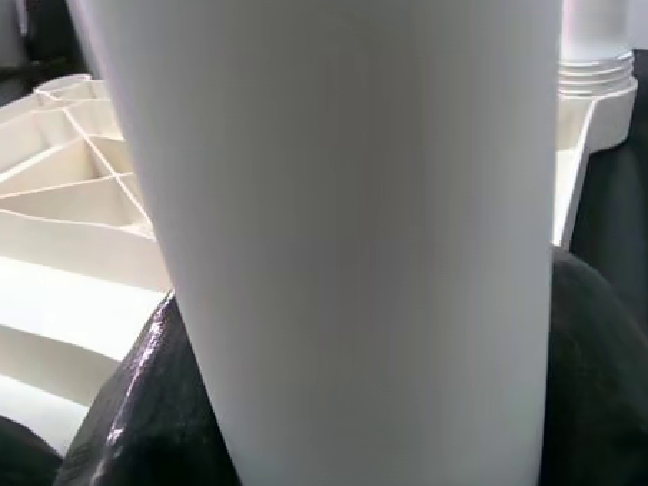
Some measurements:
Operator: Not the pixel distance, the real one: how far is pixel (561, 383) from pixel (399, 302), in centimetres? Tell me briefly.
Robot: Straight-line distance, pixel (561, 383) to pixel (399, 302): 2.2cm.
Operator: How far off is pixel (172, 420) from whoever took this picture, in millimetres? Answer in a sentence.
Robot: The distance between the lens and pixel (172, 420) is 58mm.
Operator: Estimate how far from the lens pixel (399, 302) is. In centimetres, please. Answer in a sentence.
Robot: Along the camera's viewing axis, pixel (399, 302) is 5.1cm out.
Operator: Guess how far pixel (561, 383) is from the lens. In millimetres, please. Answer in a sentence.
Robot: From where the picture was taken, pixel (561, 383) is about 60mm away.
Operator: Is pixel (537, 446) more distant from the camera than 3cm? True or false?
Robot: True
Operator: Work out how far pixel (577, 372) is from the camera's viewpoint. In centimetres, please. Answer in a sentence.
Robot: From the viewpoint of this photo, pixel (577, 372) is 5.9cm away.
